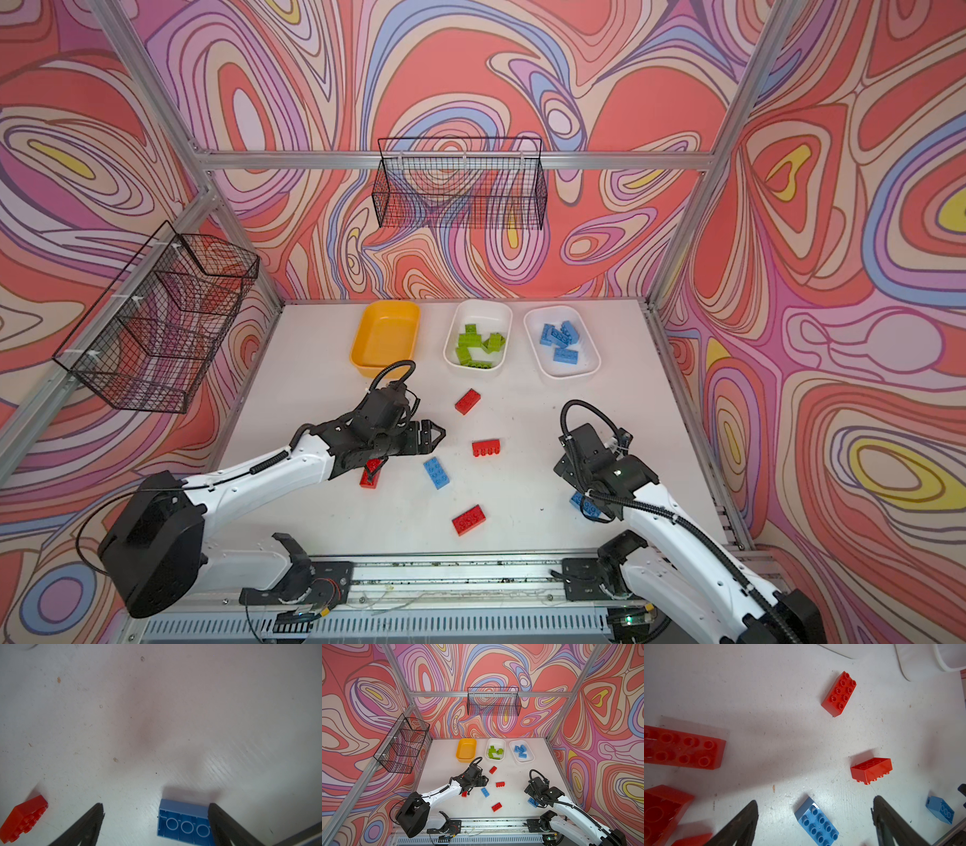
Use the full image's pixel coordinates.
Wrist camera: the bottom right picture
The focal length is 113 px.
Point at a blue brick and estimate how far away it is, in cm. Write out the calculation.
Pixel: (817, 824)
Edges: (807, 832), (826, 816)
Span in pixels = sqrt((826 - 807)^2 + (832 - 816)^2) = 25 px
Actual span ≈ 3.2 cm
Depth = focal length * actual span / span in pixels = 113 * 3.2 / 25 = 14.5 cm
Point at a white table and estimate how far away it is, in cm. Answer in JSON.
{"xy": [766, 714], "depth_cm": 15.9}
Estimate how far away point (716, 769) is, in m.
0.135
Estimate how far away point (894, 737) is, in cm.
25.0
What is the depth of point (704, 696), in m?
0.135
